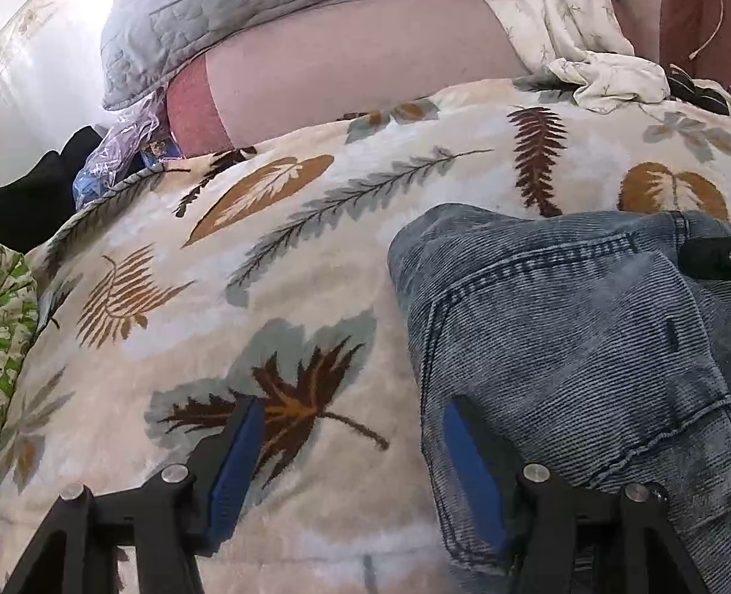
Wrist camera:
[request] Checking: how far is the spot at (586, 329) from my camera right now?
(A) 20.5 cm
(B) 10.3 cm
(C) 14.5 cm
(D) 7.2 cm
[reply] B
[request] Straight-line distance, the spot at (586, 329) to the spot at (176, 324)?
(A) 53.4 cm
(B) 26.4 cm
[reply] B
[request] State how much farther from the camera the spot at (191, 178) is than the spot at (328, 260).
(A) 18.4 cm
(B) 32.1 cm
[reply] A
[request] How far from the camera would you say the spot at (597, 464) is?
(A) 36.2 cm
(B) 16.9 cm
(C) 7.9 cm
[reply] C
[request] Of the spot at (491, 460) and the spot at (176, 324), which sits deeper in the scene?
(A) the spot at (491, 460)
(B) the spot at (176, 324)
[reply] B
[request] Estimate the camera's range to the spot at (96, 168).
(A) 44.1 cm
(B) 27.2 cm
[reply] A
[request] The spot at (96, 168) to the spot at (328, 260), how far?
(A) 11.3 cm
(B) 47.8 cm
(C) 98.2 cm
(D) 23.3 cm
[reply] B
